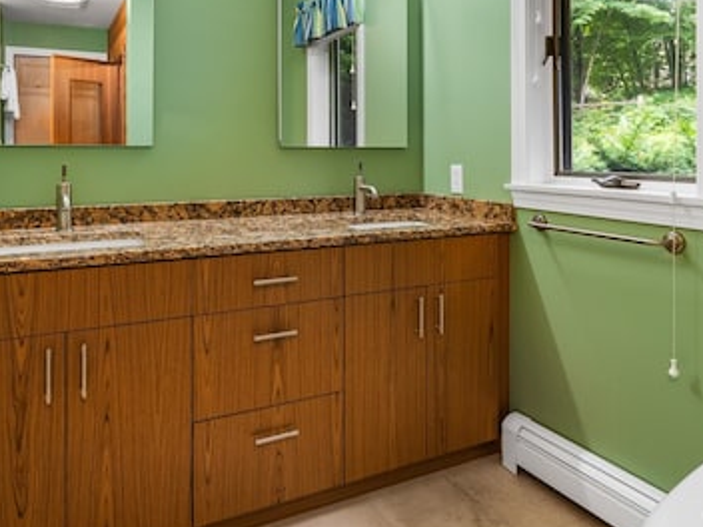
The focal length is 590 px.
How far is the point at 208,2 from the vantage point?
6.94ft

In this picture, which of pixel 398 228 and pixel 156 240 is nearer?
pixel 156 240

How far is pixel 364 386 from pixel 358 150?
103 cm

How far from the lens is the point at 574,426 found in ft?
6.84

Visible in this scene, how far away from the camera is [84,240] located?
1.81 m

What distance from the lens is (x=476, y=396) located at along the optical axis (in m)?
2.22

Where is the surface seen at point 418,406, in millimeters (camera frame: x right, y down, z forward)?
(220, 477, 2087)

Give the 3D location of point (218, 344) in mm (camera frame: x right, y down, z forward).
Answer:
(-379, 224, 1684)

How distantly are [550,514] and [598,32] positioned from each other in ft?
5.17

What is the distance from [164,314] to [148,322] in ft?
0.15

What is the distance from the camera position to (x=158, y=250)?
5.11 ft

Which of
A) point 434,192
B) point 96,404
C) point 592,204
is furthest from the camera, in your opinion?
point 434,192

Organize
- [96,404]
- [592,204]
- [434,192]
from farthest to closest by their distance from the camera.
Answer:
[434,192] > [592,204] > [96,404]

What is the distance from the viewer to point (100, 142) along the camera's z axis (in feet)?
6.53

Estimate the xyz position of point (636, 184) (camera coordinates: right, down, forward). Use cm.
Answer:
(86, -25, 184)

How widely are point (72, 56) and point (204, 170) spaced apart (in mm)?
596

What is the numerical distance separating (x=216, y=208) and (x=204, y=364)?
732 mm

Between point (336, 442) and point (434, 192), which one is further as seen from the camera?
point (434, 192)

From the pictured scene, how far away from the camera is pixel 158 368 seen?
160 centimetres

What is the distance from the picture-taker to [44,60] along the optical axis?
1.89 meters

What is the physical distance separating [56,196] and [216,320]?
2.43 feet

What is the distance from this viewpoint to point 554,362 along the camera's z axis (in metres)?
2.14

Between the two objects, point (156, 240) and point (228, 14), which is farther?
point (228, 14)
